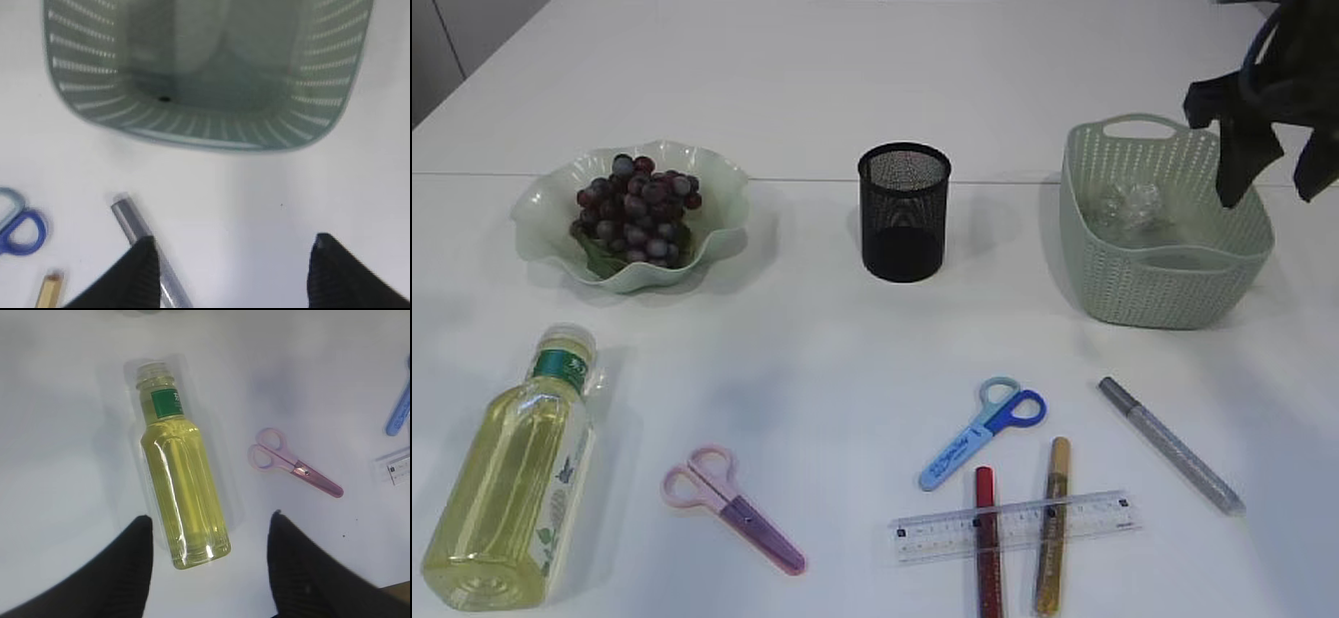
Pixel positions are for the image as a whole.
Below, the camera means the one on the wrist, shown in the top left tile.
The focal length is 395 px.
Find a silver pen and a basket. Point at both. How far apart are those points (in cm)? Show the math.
Silver pen: pixel (173, 294), depth ≈ 29.0 cm
Basket: pixel (211, 64), depth ≈ 28.0 cm
Gap across the image ≈ 16.7 cm
Depth gap = 29.0 - 28.0 = 1.0 cm
Total distance = √(gap across the image² + depth gap²) = √(16.7² + 1.0²) = 16.7 cm
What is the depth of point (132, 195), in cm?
28.9
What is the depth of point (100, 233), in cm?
29.2
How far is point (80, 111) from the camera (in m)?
0.20
